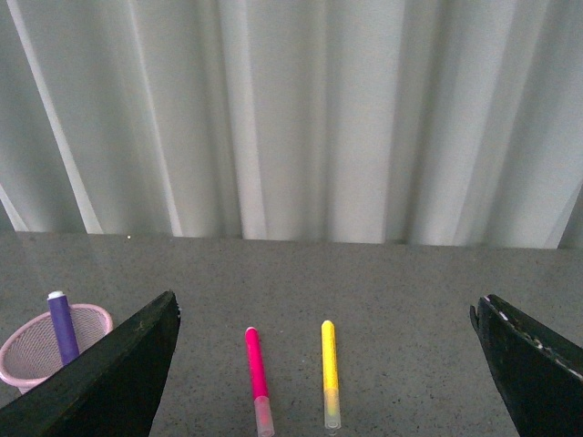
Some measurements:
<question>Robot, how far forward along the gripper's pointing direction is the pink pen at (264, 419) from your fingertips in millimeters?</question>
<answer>134</answer>
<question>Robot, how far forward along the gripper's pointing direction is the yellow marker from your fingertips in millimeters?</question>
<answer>235</answer>
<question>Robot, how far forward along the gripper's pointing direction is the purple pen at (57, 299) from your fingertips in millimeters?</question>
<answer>174</answer>
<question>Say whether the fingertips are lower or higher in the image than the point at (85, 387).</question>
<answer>higher</answer>
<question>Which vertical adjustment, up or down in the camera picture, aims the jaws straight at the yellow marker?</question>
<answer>down</answer>
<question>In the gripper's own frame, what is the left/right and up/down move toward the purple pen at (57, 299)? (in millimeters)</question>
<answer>left by 223, down by 157</answer>
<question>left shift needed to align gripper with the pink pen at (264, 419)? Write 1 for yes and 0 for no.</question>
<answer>1</answer>
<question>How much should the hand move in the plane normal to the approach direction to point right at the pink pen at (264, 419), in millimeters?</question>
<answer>left by 35, down by 275</answer>
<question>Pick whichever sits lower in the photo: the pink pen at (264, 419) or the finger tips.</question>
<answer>the pink pen at (264, 419)</answer>
